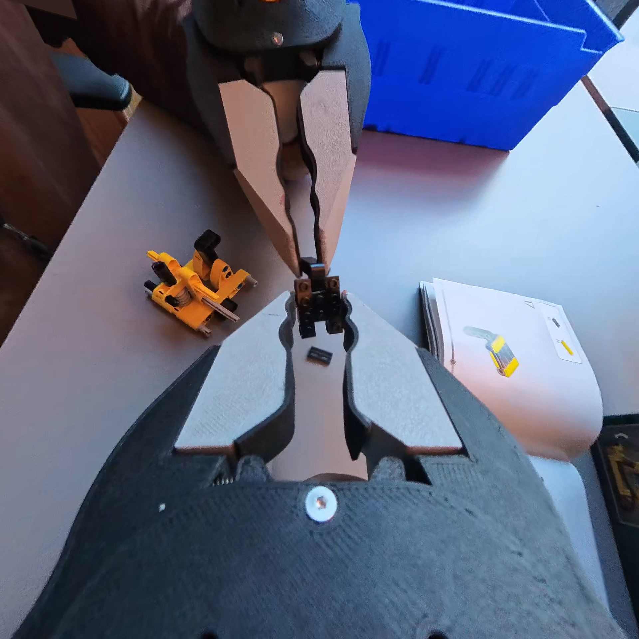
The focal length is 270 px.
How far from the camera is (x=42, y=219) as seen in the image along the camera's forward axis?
212mm

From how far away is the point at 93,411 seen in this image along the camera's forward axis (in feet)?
0.509

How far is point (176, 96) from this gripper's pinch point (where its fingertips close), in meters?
0.251

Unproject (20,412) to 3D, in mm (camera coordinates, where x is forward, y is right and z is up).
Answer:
(150, -168, -52)

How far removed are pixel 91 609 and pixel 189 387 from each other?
0.150 ft

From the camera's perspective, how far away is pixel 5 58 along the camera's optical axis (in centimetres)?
18.3

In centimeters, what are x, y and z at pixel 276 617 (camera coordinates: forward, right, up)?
(3.8, -0.6, -4.2)

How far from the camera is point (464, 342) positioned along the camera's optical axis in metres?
0.167

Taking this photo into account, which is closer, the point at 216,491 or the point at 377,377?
the point at 216,491

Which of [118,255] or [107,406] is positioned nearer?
[107,406]

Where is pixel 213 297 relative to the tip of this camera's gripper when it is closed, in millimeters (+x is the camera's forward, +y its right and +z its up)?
(8, -63, -1)

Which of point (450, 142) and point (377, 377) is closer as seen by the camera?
point (377, 377)

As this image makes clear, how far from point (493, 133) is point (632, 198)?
17.9 cm

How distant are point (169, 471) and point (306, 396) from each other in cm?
11.8

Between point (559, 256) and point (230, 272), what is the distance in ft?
0.977

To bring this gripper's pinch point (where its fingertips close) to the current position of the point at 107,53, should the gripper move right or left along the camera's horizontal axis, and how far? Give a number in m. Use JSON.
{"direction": "left", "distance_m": 0.199}

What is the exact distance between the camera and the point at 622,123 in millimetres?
373

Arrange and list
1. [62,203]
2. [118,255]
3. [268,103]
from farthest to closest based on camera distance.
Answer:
[62,203], [118,255], [268,103]

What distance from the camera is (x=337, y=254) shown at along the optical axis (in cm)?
22.4

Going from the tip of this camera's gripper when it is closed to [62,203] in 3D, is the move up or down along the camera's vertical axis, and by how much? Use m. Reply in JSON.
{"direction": "up", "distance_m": 0.083}

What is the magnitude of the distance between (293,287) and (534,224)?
25.3 cm

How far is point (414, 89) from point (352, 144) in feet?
0.626

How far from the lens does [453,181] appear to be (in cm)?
28.0

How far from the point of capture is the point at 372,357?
0.296ft

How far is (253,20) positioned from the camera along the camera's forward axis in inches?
5.09

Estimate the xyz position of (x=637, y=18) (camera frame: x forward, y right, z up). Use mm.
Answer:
(2970, 3523, 3331)

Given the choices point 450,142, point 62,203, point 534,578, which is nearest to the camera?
point 534,578
